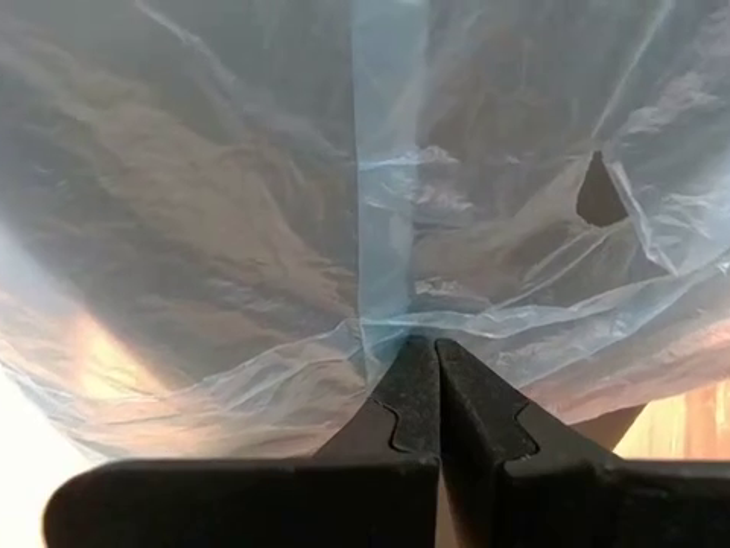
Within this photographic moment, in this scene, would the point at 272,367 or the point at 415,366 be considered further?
the point at 272,367

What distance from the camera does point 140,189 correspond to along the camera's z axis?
111 millimetres

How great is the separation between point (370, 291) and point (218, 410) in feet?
0.18

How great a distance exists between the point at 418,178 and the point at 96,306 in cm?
8.3

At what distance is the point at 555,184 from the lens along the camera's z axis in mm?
107

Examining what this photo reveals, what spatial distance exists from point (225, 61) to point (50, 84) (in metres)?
0.04

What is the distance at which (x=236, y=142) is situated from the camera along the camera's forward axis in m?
0.10

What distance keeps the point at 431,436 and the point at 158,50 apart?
0.09 metres

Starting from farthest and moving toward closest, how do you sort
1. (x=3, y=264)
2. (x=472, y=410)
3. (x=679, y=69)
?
1. (x=3, y=264)
2. (x=679, y=69)
3. (x=472, y=410)

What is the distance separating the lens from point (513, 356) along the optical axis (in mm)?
123

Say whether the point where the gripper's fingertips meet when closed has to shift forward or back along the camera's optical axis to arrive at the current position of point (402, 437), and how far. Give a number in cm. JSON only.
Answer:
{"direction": "back", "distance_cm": 4.6}

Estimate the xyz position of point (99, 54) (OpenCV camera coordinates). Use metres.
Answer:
(-0.053, -0.044, 0.101)

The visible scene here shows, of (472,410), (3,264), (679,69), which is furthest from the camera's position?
(3,264)

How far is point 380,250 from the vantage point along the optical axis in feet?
0.36

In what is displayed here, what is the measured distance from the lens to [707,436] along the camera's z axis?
23.4 cm

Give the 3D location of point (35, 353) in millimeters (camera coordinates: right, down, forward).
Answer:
(-84, 20, 129)

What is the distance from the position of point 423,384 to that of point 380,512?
0.149 ft

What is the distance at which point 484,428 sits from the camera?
0.07 metres

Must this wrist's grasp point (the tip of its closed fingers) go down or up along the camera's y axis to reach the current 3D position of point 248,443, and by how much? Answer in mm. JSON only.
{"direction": "down", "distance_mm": 27}

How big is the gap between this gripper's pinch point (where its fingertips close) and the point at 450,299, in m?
0.02

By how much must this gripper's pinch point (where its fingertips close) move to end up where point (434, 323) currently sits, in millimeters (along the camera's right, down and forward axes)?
(0, -8, 10)

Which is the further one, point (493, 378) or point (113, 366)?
point (113, 366)

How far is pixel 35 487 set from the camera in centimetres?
26.8

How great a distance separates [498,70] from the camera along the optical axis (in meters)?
0.10

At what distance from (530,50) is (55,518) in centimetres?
10.1

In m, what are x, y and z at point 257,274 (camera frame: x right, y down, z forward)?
(-0.025, 0.000, 0.117)

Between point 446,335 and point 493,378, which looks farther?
point 446,335
